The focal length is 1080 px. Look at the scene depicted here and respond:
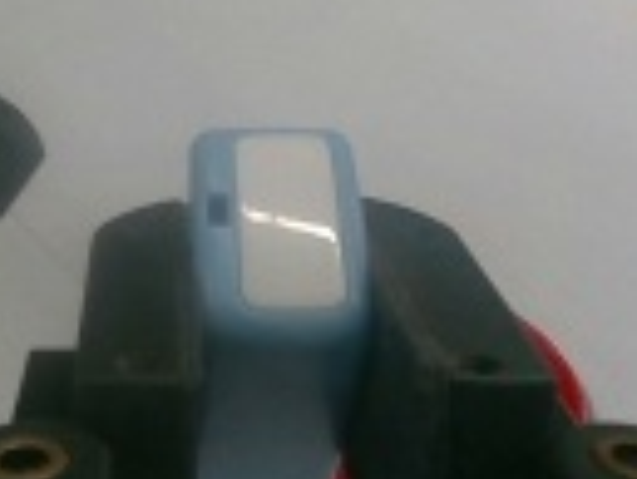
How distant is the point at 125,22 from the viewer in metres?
0.395

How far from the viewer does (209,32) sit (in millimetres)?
392

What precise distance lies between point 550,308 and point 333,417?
20.7 cm

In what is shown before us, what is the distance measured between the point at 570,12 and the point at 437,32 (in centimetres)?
5.5

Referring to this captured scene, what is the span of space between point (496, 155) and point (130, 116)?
0.117m

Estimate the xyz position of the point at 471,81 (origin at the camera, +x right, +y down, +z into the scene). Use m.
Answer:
(0.051, -0.054, 0.376)

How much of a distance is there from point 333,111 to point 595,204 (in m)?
0.087

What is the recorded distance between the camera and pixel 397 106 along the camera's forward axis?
1.189ft

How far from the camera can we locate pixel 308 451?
3.73 inches

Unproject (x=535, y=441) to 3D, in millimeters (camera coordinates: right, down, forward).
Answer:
(14, 14, 76)

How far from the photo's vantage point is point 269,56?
0.382 m

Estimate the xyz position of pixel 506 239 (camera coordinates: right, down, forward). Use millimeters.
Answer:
(51, 0, 312)

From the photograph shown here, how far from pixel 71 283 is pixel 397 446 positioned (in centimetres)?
21.6

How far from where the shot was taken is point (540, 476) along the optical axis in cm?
7.5

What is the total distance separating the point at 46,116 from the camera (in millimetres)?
346

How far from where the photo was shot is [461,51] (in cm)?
39.1

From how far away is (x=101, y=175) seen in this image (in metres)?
0.323
